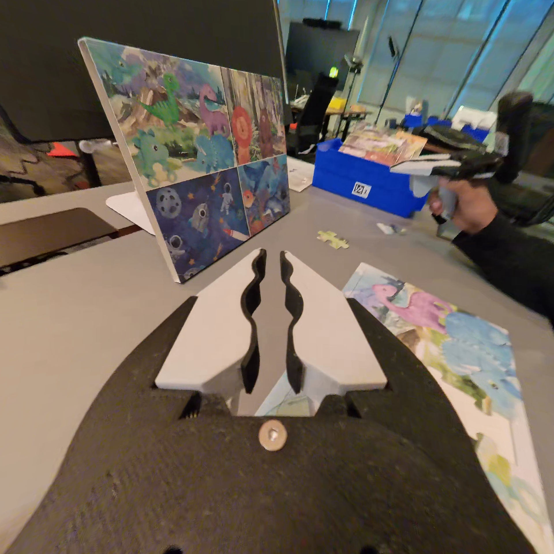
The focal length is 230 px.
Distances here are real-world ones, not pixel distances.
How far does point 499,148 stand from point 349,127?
5.017m

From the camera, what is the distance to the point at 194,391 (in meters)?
0.063

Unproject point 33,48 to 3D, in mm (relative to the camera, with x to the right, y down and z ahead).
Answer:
(-181, -170, 173)

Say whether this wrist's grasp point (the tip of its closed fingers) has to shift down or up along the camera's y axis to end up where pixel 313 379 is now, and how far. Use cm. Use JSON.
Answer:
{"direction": "down", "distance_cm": 4.5}

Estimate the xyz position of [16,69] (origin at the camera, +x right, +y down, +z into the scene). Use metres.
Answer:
(-0.187, -0.149, 0.167)

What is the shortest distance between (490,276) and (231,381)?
516 millimetres

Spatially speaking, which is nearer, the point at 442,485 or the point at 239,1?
the point at 442,485

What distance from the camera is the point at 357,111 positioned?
12.843 ft

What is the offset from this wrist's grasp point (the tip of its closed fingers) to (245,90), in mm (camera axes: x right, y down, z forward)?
(-44, -243, 168)

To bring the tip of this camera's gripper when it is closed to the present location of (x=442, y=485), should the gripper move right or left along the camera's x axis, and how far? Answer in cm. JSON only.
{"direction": "right", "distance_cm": 3.1}

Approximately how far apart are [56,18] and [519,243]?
0.616 meters

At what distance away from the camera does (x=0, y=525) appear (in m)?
0.128

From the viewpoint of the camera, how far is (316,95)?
196.8cm

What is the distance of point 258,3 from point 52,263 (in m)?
0.487

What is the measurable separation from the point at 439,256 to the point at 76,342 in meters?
0.573

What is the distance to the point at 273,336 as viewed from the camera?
25.3 cm

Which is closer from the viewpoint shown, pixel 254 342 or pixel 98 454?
pixel 98 454

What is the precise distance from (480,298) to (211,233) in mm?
434

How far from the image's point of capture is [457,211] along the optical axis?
41.7 centimetres

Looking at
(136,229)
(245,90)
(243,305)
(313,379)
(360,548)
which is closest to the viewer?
(360,548)

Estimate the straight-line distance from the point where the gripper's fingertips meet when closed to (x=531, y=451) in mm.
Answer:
289

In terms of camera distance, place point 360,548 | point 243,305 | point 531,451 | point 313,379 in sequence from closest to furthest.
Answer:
point 360,548, point 313,379, point 243,305, point 531,451

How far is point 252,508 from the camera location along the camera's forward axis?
0.041m

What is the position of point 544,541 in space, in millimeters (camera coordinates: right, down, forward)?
(187, 185, 162)

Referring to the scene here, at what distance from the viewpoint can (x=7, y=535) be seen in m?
0.126

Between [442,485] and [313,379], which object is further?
[313,379]

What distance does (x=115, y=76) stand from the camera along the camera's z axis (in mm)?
192
